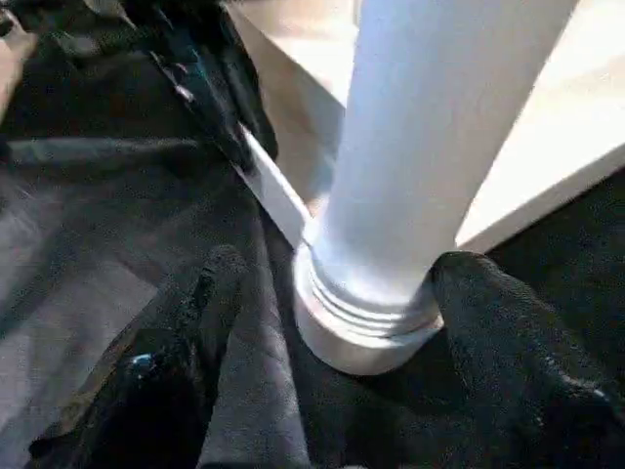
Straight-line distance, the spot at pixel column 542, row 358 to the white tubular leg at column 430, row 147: 4.1 cm.
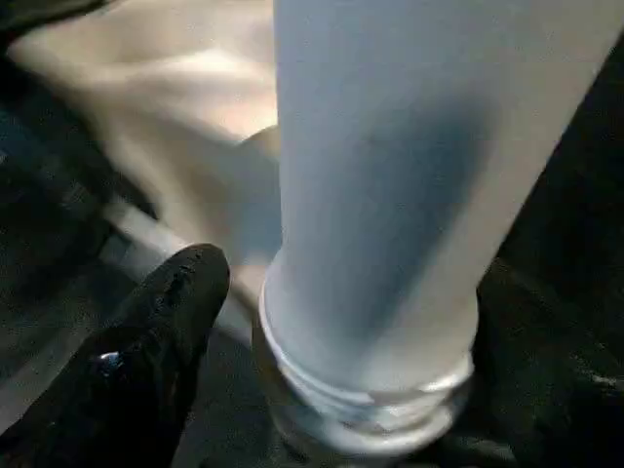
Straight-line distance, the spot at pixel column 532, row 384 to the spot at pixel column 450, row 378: 1.8 cm.
